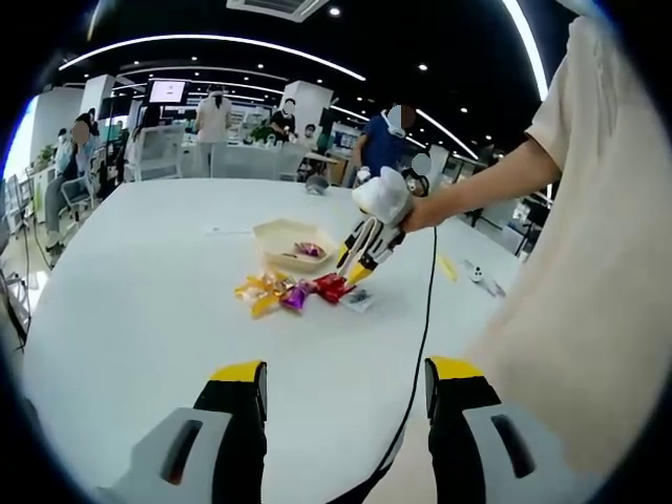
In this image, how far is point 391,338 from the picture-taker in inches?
14.44

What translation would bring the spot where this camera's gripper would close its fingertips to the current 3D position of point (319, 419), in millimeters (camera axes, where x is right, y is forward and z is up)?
(-25, 88, -143)

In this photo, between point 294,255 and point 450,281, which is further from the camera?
point 450,281

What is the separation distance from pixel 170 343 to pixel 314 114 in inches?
223.90

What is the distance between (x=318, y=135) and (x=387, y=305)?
404.0cm

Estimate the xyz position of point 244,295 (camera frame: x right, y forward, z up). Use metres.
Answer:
(-0.164, 0.342, -0.064)

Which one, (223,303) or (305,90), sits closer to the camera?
(223,303)

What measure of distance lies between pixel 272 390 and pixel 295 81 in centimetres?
606.5

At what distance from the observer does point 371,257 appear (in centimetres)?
36.8

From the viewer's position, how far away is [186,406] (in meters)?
0.163

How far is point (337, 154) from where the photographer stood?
14.288 ft

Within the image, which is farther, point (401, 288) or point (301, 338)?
point (401, 288)

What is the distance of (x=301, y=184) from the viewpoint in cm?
116.9

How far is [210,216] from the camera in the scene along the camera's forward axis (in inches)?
22.20

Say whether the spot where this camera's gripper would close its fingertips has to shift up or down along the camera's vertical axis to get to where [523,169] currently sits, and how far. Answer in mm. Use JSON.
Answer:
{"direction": "up", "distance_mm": 186}

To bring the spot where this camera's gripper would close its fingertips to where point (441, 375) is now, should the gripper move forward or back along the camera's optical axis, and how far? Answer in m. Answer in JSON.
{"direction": "back", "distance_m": 0.041}

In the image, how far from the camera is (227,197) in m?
0.724

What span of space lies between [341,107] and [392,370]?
6.272 m

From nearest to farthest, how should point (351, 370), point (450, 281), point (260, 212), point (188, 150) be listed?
point (351, 370)
point (450, 281)
point (260, 212)
point (188, 150)

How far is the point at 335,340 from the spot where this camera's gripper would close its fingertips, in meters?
0.223

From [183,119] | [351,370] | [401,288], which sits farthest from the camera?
[183,119]

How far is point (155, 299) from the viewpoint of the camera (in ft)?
0.884

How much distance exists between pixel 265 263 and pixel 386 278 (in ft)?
0.949

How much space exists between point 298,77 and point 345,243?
5950mm

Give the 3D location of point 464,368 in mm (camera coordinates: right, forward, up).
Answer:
(58, 85, -53)

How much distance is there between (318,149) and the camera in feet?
12.477

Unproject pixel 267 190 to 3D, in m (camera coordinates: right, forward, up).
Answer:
(-0.331, 0.910, 0.293)
